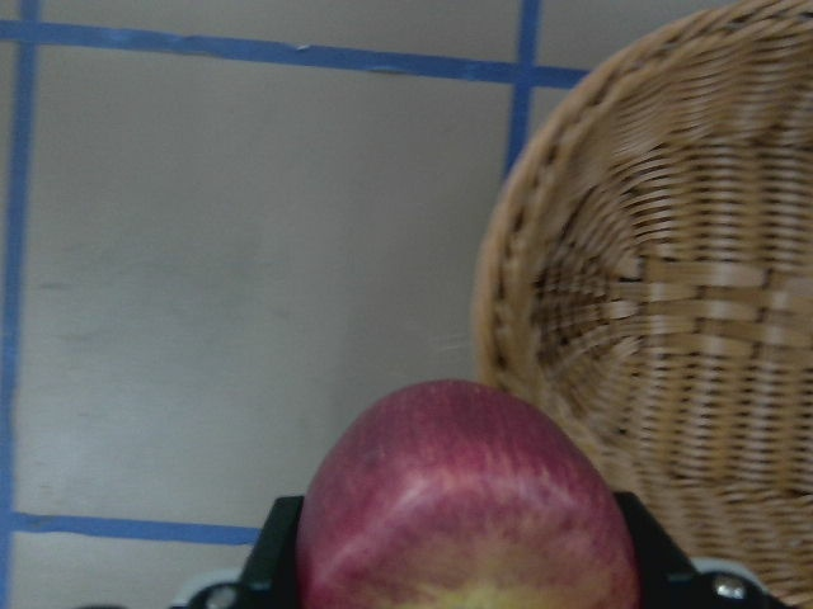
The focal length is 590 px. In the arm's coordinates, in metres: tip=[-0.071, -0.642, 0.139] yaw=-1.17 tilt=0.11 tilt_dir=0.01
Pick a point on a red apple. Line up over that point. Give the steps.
Red apple: pixel (452, 500)
Where the gripper would land: (452, 516)
Error right in the picture ~ -0.003 m
Error up in the picture ~ 0.016 m
Picture right, in the arm's axes = (cos(yaw), sin(yaw)) = (cos(-1.17), sin(-1.17)) = (0.390, -0.921)
Picture up, in the arm's axes = (-sin(yaw), cos(yaw)) = (0.921, 0.390)
Move = error right * picture right + error up * picture up = -0.003 * (0.390, -0.921) + 0.016 * (0.921, 0.390) = (0.014, 0.009) m
New position = tip + move = (-0.071, -0.642) + (0.014, 0.009) = (-0.057, -0.633) m
Length of the move = sqrt(0.014**2 + 0.009**2) = 0.017 m
Lined up before moving (within 0.02 m)? 0.017 < 0.02, so yes
